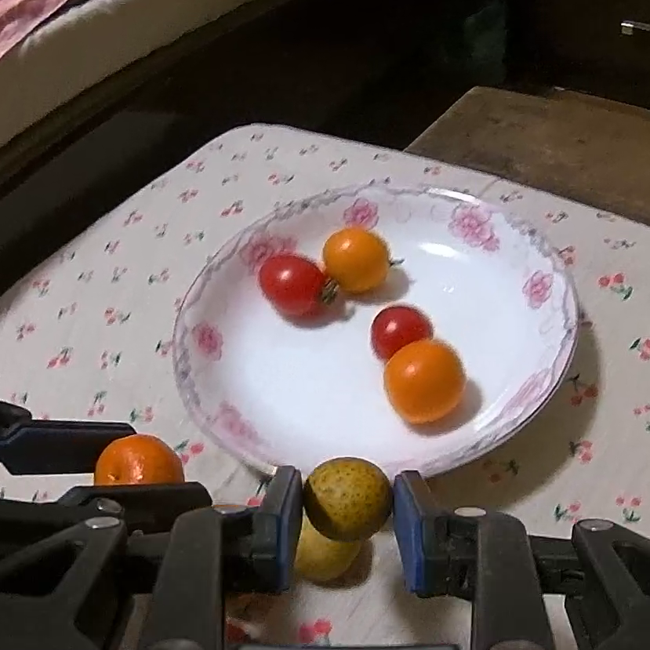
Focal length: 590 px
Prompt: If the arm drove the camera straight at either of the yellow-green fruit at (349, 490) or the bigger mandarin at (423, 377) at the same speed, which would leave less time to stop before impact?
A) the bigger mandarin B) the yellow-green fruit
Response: B)

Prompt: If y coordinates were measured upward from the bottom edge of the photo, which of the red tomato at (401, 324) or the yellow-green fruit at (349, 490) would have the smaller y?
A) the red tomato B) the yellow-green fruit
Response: B)

